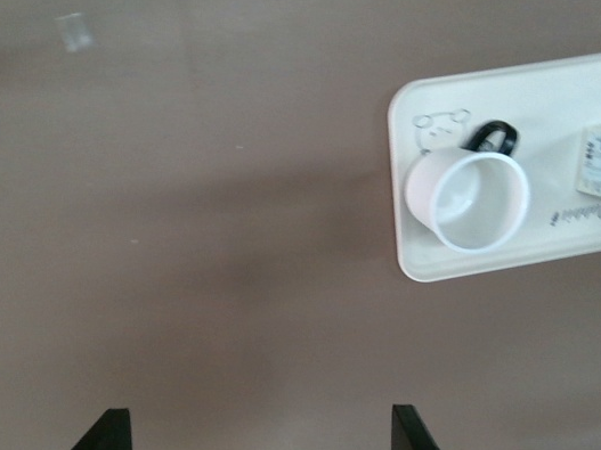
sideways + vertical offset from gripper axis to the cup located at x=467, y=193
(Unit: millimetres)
right by 203, then up by 97
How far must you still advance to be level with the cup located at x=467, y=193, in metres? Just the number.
0.333
